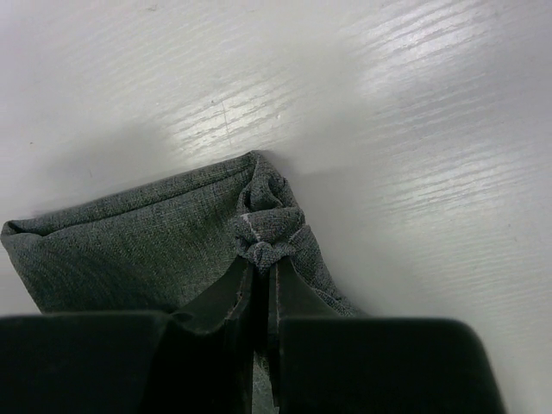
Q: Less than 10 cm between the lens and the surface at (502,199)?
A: no
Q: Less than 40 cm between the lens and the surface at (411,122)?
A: yes
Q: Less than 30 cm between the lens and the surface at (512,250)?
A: yes
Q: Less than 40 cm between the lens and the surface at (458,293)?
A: yes
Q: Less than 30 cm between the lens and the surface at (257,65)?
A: yes
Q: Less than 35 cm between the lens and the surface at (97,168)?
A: yes
